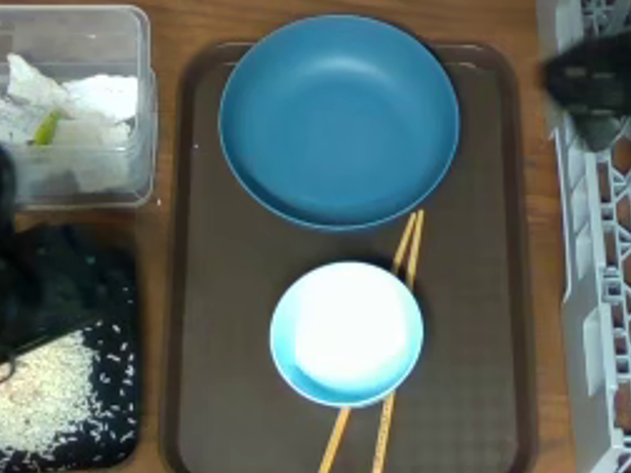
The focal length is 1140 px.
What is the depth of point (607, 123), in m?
0.65
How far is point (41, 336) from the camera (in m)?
0.69
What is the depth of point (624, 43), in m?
0.62
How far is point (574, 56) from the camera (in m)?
0.64
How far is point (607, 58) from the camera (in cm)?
62.7
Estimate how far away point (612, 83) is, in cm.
63.3
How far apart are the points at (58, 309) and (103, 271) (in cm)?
8.3
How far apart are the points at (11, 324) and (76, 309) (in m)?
0.04
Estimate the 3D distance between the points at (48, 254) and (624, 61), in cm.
35.1
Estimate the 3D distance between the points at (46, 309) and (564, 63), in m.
0.34
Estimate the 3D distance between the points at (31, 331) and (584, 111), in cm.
35.1
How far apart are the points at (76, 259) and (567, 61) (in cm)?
31.6
